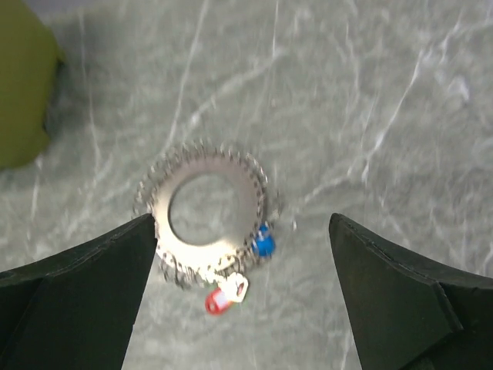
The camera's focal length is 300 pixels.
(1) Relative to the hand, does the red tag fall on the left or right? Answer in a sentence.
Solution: I'm going with left.
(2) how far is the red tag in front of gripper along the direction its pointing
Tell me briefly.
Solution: Close to 0.8 inches.
